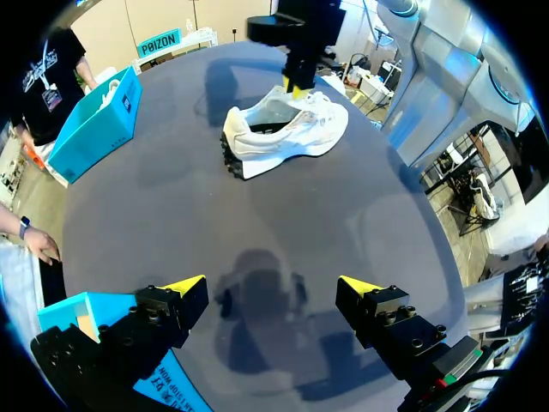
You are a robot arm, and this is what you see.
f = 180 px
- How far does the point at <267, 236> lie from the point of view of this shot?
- 28.8 centimeters
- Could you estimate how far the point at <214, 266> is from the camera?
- 26.4 centimeters
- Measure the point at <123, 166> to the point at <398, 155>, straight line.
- 70.9 centimeters
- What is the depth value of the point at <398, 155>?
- 38.4 centimeters
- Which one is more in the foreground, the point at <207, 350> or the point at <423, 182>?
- the point at <207, 350>
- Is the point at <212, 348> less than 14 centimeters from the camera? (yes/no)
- no
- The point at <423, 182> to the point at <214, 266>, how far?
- 174.7 centimeters
